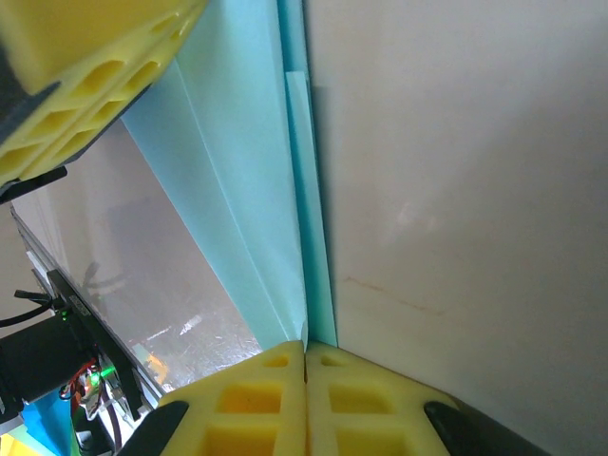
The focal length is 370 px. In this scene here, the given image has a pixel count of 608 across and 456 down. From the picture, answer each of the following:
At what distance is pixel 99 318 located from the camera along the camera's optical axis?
31.4cm

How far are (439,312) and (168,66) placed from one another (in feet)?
0.26

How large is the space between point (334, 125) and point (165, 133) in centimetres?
6.0

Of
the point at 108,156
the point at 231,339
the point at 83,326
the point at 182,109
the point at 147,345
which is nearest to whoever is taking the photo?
the point at 182,109

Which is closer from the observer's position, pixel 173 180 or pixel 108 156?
pixel 173 180

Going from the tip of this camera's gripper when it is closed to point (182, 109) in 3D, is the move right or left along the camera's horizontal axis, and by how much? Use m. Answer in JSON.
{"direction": "left", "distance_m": 0.031}

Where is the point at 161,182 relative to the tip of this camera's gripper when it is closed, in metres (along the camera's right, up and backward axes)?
(-0.046, 0.048, -0.024)

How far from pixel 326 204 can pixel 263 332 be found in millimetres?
51

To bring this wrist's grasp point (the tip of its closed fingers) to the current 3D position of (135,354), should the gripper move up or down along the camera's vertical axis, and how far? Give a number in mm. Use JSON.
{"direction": "down", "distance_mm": 54}

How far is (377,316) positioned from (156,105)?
0.08 m

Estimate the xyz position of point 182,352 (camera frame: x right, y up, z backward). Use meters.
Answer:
(-0.056, -0.058, -0.174)

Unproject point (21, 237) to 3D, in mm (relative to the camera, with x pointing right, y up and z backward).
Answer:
(-429, -14, -564)

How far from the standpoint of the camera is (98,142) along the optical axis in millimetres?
158

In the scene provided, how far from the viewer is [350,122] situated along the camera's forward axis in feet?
0.20

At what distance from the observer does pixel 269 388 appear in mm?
71

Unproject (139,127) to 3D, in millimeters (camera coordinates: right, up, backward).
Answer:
(-50, 31, -115)

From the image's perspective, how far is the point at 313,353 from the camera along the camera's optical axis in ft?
0.27

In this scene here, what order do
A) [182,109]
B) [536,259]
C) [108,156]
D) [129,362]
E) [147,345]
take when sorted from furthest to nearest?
[129,362], [147,345], [108,156], [182,109], [536,259]

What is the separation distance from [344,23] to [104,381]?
39.3cm

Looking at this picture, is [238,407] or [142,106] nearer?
[238,407]

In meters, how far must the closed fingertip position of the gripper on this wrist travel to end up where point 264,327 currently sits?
0.02

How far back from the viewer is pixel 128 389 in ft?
0.97

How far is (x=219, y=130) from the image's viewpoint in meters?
0.08

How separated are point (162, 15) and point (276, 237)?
0.154ft

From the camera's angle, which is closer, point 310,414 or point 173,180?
point 310,414

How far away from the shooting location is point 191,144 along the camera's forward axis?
0.314 feet

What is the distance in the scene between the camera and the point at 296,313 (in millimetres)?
89
